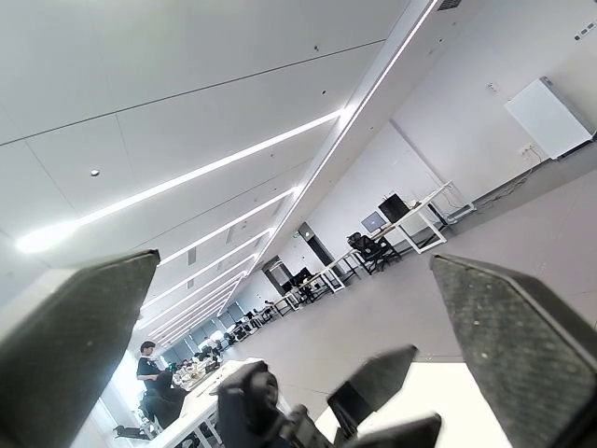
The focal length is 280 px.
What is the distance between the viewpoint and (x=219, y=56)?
196.2 centimetres

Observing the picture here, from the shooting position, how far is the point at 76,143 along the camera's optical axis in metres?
1.82

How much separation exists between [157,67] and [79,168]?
90.0 centimetres

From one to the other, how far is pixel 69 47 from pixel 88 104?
0.34 meters

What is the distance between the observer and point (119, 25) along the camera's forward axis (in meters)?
1.44

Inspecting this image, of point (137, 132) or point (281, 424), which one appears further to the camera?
point (137, 132)

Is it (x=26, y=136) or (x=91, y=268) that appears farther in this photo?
(x=26, y=136)

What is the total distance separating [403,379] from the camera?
0.21 meters

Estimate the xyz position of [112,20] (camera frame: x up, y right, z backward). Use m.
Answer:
(1.100, -0.926, -1.400)

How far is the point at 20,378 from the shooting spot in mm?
47

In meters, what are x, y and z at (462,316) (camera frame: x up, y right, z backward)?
(-0.021, 0.045, -0.078)

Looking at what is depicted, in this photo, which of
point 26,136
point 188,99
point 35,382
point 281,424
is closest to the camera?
point 35,382

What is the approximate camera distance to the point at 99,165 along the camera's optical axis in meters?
2.07

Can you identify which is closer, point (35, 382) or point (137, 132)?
point (35, 382)

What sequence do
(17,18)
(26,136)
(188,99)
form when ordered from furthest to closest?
1. (188,99)
2. (26,136)
3. (17,18)

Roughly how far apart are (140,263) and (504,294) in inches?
3.66

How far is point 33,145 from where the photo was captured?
1.65 metres

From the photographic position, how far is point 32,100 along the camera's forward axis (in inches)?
57.47

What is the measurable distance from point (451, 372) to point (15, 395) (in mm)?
637

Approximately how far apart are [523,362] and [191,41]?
2223mm

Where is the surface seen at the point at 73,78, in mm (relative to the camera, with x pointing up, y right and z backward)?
(864, -1203, -1507)

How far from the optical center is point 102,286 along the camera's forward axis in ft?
0.22

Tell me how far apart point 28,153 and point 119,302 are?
2.30 metres
